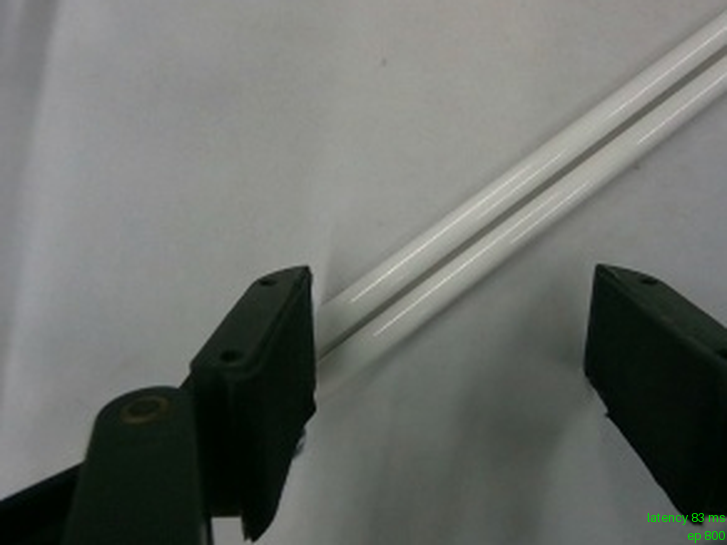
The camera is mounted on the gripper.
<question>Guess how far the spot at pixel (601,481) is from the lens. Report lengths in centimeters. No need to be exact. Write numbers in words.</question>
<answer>eleven centimetres</answer>
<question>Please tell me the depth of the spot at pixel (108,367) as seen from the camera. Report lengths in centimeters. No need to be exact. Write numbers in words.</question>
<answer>twelve centimetres</answer>
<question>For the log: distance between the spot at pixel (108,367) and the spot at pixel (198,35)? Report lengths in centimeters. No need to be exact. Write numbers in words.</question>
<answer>eight centimetres</answer>
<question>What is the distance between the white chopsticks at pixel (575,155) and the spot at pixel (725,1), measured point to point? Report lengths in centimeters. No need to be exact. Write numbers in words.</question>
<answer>four centimetres</answer>
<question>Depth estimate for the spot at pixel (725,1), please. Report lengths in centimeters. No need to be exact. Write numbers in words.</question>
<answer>ten centimetres</answer>
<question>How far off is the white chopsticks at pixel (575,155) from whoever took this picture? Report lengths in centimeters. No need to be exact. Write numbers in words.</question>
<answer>eleven centimetres</answer>
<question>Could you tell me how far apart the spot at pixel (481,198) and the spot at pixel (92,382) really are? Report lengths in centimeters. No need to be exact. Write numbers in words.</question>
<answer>nine centimetres</answer>
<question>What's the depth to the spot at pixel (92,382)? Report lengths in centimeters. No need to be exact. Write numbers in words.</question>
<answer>twelve centimetres</answer>
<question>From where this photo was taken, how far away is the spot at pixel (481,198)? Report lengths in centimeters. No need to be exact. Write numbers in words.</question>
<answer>eleven centimetres</answer>
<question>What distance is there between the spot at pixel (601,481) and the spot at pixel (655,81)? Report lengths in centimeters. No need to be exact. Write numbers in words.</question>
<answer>eight centimetres</answer>
